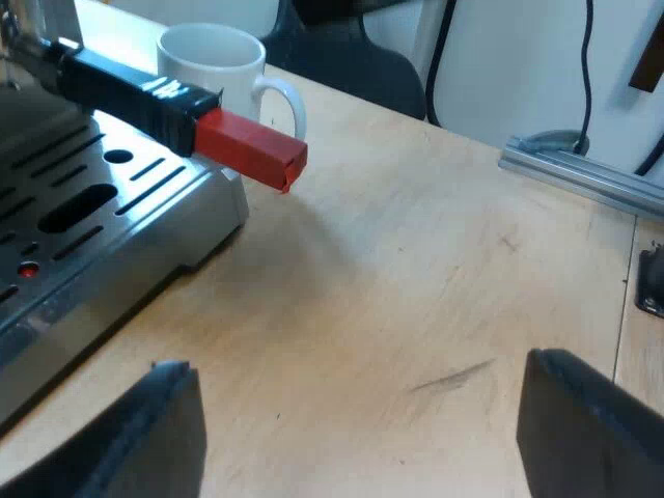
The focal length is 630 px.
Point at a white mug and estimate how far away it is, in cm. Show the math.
Position in the image: (218, 57)
Edges: (164, 33), (304, 107)
Apparent size = sqrt((304 - 164)^2 + (107 - 33)^2) = 158 px
Real size ≈ 12.3 cm
Distance from the camera = focal length * real size / apparent size = 630 * 12.3 / 158 = 49.0 cm
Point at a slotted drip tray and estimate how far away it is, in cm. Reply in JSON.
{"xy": [105, 212], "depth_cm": 37.1}
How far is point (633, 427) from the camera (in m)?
0.086
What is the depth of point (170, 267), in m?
0.386
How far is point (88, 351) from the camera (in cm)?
36.3
